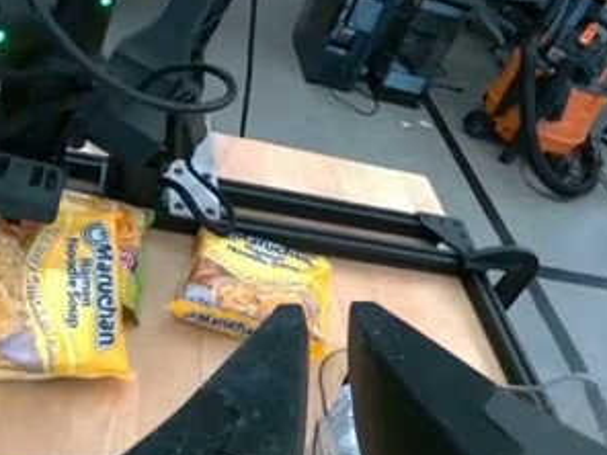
Question: point (409, 27) further than 200 in from cam
Answer: no

Question: Tell me the distance from the viewpoint to point (105, 167). Give it in inches. Roughly is fine. Just the number.
Answer: 24

Question: Say the depth of point (478, 238). Give it in inches. Roughly is fine. Just the number.
Answer: 97

Question: the depth at point (240, 261) (inches)? Roughly is fine. Just the number.
Answer: 23

Question: What's the range from the camera to point (409, 246) (inches)? Roughly is fine. Just the number.
Answer: 28

Question: Depth of point (193, 246) from the viewer (inches)? Roughly is fine. Just the number.
Answer: 24

Question: Need depth of point (487, 230) from the camera. Give it in inches. Roughly is fine. Just the number.
Answer: 100

